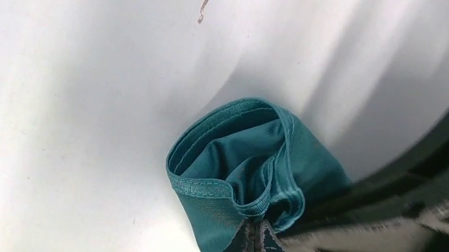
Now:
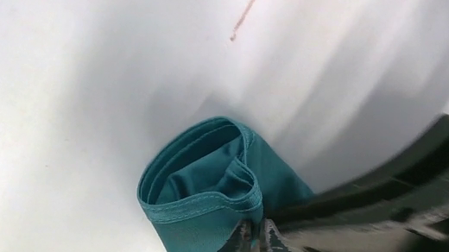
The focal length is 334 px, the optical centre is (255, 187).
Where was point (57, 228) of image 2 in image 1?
[46, 242]
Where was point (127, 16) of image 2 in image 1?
[78, 12]
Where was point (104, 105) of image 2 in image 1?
[70, 113]
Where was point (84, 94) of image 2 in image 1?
[47, 103]
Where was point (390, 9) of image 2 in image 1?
out of view
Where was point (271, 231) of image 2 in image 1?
on the gripper
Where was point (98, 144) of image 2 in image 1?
[71, 154]
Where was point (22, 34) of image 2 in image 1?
out of view
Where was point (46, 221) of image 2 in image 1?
[33, 237]
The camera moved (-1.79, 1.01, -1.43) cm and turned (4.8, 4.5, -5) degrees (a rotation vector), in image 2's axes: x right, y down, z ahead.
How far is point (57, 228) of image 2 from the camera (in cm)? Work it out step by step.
Same point in image 1: (46, 242)
Lens distortion: small
Without the rotation = (46, 242) rotated by (-4.8, -4.5, 5) degrees = (-2, 254)
Shift in x = -2 - 57 = -59 px
Pixels from centre = -2 - 255 = -257 px
Depth = (focal length · move right - pixels from centre · move ahead) / shift = (334 · (-1.79) - (-257) · (-1.43)) / (-59) = (-597.86 - 367.51) / (-59) = -965.37 / (-59) = 16.4 cm
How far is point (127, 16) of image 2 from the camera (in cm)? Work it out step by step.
Same point in image 1: (78, 12)
Lens distortion: small
Without the rotation = (78, 12) rotated by (-4.8, -4.5, 5) degrees = (66, 24)
Shift in x = 66 - 127 = -61 px
Pixels from centre = 66 - 255 = -189 px
Depth = (focal length · move right - pixels from centre · move ahead) / shift = (334 · (-1.79) - (-189) · (-1.43)) / (-61) = (-597.86 - 270.27) / (-61) = -868.13 / (-61) = 14.2 cm
